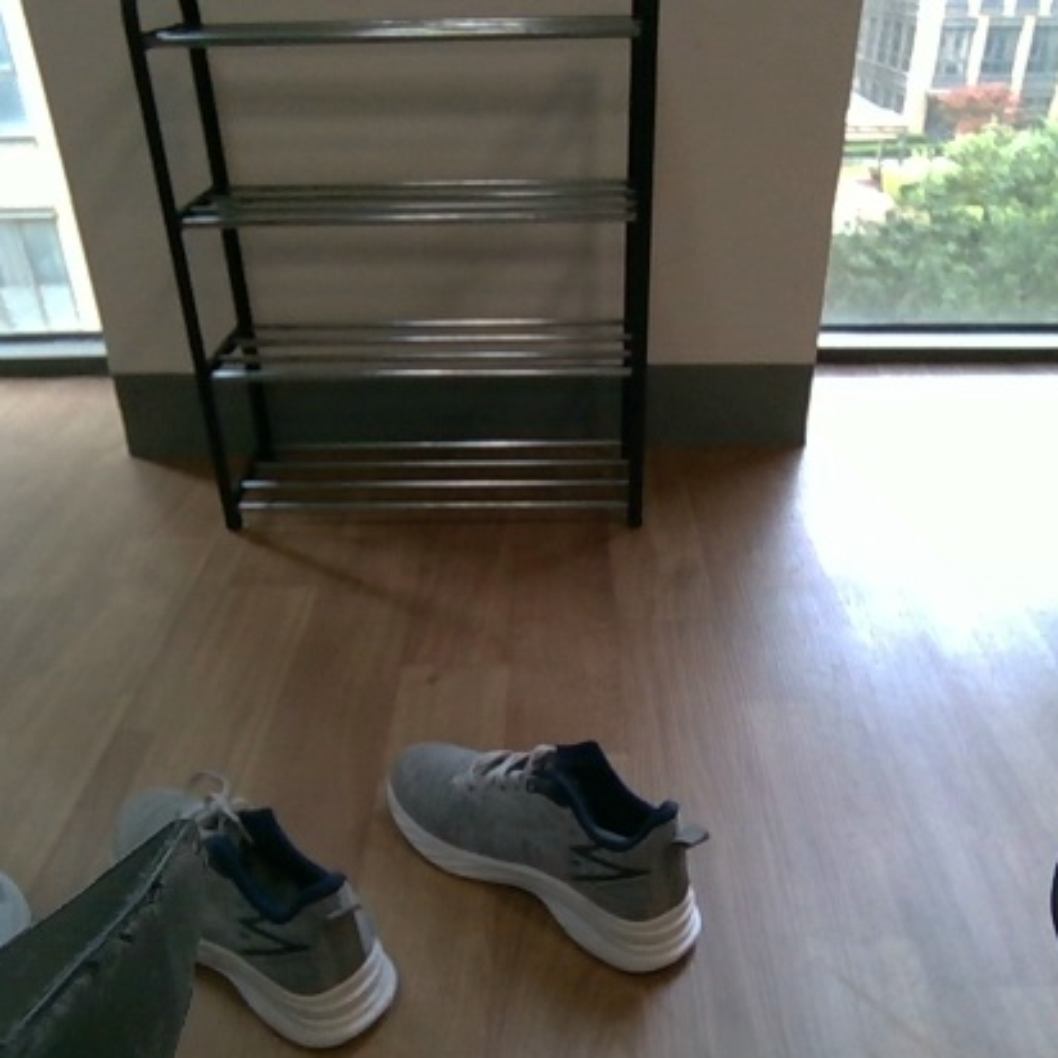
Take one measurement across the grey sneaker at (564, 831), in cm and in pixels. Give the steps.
True size ≈ 24.4 cm
Edge pixels: (414, 746), (697, 907)
Size in the image = √((697 - 414)² + (907 - 746)²) = 326 px
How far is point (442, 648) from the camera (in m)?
1.014
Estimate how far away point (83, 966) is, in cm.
7.6
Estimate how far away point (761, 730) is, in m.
0.899
